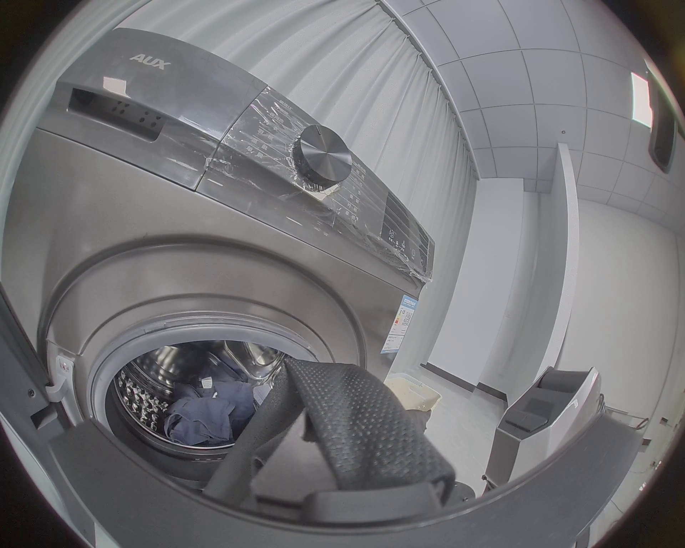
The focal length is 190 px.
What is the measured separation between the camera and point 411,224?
28.5 centimetres

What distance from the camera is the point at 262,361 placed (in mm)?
505

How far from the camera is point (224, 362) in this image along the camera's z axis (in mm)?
418

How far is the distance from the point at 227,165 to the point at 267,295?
11.9cm

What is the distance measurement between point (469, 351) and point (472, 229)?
1.59 metres

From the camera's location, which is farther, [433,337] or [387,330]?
[433,337]

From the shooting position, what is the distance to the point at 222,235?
0.13 metres

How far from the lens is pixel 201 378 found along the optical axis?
0.40 meters

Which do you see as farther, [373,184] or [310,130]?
[373,184]

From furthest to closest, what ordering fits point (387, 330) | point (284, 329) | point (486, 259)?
point (486, 259) > point (387, 330) > point (284, 329)

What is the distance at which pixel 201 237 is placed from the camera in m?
0.12

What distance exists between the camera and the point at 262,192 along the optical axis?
0.445 feet

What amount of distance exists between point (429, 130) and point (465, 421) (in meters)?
2.36

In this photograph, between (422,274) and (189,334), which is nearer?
(189,334)

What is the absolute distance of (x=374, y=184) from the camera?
0.22 meters

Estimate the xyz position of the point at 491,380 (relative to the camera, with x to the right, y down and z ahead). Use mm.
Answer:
(1822, 1320, 1688)

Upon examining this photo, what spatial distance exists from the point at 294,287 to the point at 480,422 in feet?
6.31

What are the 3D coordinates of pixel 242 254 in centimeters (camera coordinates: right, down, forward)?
(-8.6, -1.6, 14.7)

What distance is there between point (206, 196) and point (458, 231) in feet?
7.73

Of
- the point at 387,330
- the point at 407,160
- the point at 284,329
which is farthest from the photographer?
the point at 407,160

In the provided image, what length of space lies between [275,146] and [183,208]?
86 millimetres

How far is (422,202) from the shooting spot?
4.201ft

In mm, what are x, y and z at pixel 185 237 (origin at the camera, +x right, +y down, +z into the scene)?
(-117, -26, 110)
